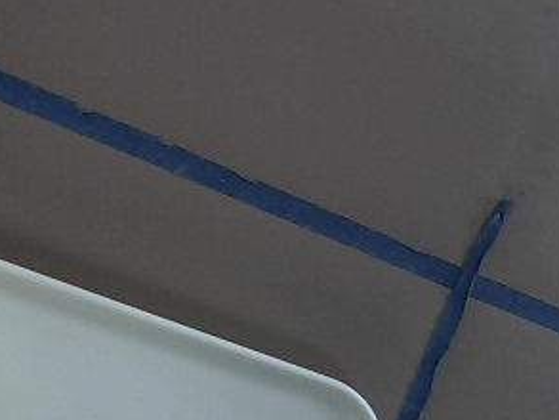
### Estimate how far from the lens the point at 201,25 is. Use millimeters. Just the number.
335

### Give me the depth of the point at 243,327. Use millimeters. Just the number.
346

### Can you estimate how far the point at 447,289 is from the point at 201,25? Use millimeters. Just the number.
143

### Checking: how far is the point at 357,287 from my camera right now? Use millimeters. Just the number.
354

### Tell me the distance from the viewpoint to the point at 12,155. Use millimeters. Just the number.
326

### What's the length of the vector from the point at 237,149 to the point at 12,155? Use millimeters. Just the number.
80

